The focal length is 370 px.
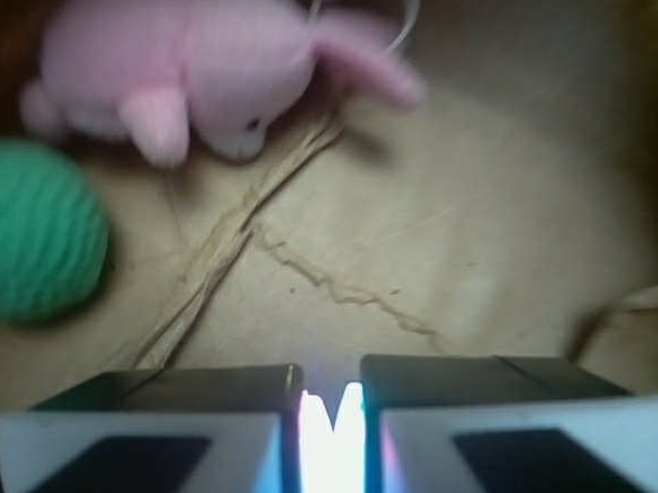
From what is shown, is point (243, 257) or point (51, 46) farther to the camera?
point (243, 257)

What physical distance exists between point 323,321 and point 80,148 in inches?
3.52

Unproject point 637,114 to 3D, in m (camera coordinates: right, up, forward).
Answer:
(0.095, 0.041, 0.108)

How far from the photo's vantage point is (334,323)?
0.353ft

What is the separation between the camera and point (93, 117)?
0.273 feet

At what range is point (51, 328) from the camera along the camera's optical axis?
3.76 inches

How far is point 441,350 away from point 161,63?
4.10 inches

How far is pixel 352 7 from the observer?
0.112 meters

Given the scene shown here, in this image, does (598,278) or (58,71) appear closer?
(58,71)

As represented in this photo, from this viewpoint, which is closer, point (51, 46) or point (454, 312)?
point (51, 46)

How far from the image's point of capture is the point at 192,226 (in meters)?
0.106

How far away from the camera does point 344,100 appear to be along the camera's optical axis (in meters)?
0.115

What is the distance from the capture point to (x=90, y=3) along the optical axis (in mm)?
74

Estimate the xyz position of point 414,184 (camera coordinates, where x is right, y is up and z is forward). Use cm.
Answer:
(2.6, 1.9, 11.6)

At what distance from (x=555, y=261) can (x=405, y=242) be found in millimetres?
48

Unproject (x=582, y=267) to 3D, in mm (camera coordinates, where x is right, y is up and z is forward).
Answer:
(80, -6, 115)

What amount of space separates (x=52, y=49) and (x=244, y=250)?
0.219 ft

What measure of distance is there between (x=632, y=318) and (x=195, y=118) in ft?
0.440

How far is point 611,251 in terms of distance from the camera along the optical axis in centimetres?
11.5

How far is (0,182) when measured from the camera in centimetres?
7.3

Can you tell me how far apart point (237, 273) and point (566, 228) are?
0.338 feet
